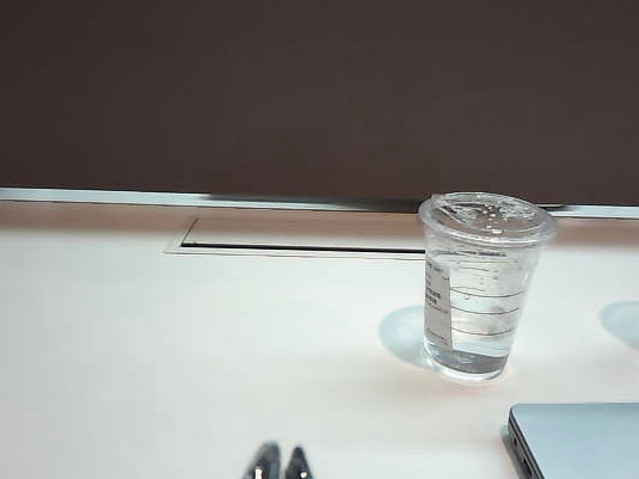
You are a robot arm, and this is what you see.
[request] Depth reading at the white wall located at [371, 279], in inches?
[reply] No white wall visible.
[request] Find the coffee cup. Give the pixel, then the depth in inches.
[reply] [479, 288], 14.6in
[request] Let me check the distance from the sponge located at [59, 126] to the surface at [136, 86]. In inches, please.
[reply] Can't see any sponge.
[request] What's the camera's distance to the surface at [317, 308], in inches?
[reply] Approximately 20.0in.
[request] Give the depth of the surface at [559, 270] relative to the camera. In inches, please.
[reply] Approximately 23.6in.
